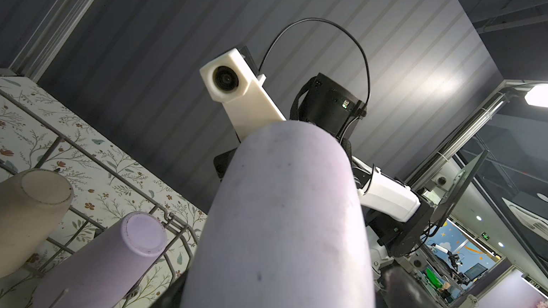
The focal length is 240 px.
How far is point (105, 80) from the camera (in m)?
0.635
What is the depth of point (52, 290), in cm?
26.8
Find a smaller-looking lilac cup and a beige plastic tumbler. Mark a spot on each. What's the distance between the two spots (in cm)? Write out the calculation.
Smaller-looking lilac cup: at (104, 269), depth ~ 26.5 cm
Beige plastic tumbler: at (14, 216), depth ~ 24.0 cm
Offset in the image plane ~ 9.5 cm
Depth offset = 26.5 - 24.0 = 2.5 cm
Straight-line distance = sqrt(offset in the image plane**2 + depth offset**2) = sqrt(9.5**2 + 2.5**2) = 9.8 cm
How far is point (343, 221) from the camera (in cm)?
8.7
